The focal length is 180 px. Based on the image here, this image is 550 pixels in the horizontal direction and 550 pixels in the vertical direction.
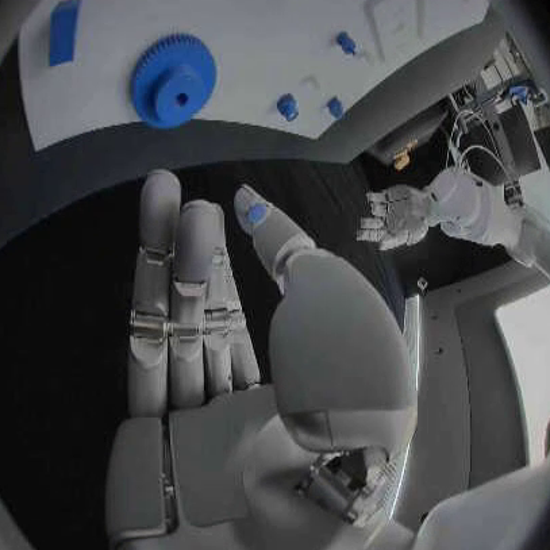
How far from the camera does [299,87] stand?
170 millimetres

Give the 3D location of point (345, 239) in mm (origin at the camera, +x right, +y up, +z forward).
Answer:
(528, 212, 1319)

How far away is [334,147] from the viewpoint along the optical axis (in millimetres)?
430

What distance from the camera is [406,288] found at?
250.3cm

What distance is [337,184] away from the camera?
144.2 centimetres

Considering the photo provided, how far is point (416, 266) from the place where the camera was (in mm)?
2259

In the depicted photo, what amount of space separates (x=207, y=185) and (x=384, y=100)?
60.5 centimetres

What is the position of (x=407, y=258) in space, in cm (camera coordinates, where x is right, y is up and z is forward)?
(194.8, 20.1, 231.2)

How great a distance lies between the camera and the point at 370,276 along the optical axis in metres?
1.543

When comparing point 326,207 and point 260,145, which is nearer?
point 260,145

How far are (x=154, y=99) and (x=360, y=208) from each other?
6.232 ft

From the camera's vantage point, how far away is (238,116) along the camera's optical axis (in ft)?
0.561

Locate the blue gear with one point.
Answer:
(168,80)

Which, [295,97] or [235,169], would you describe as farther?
[235,169]

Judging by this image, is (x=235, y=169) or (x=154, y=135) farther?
(x=235, y=169)

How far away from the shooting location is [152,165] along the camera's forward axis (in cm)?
16.0

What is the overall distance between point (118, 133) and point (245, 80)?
11.6 centimetres

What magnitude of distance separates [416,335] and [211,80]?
9.086 feet
